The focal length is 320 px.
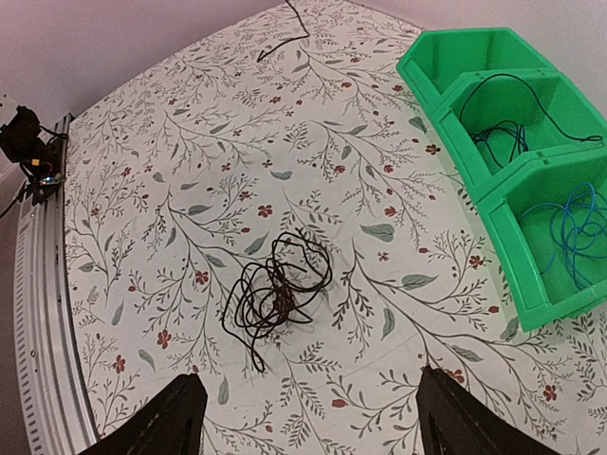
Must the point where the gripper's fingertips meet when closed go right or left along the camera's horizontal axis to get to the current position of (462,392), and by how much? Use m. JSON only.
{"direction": "right", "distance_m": 0.041}

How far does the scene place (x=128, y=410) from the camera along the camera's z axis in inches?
9.75

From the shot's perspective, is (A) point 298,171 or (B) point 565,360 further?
(A) point 298,171

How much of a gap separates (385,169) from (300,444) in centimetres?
28.0

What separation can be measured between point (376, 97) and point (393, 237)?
21.7 cm

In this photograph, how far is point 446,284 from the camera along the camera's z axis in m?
0.261

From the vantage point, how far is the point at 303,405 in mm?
232

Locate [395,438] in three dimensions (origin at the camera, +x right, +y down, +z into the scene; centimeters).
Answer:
(6.9, 16.2, 20.4)

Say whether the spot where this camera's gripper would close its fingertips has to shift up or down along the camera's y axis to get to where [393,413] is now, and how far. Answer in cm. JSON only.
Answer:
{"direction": "down", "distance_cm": 9.3}

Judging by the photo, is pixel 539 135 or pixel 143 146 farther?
pixel 143 146

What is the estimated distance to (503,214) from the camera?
0.778 ft

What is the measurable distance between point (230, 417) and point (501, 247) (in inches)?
10.44

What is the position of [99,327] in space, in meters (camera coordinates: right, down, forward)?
(-0.233, 0.115, 0.303)

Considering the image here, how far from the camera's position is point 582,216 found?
0.836ft

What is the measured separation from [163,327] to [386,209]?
25.1 centimetres

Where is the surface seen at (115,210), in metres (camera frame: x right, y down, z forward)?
(-0.262, -0.020, 0.394)

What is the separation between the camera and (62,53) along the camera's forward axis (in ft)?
1.748

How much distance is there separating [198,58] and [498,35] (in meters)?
0.561

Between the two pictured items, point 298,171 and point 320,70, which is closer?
point 298,171

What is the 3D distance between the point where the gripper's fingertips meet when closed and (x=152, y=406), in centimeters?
4.8

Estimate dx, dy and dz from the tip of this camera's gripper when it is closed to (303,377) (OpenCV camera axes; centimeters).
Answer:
(-0.2, 7.2, 15.0)

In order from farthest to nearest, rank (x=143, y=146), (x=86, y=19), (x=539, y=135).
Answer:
1. (x=86, y=19)
2. (x=143, y=146)
3. (x=539, y=135)

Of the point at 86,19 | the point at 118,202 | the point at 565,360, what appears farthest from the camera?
the point at 86,19

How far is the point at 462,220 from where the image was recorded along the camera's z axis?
28.9cm

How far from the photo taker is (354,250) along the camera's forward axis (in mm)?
296

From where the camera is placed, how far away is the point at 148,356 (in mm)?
276

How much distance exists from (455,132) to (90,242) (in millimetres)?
467
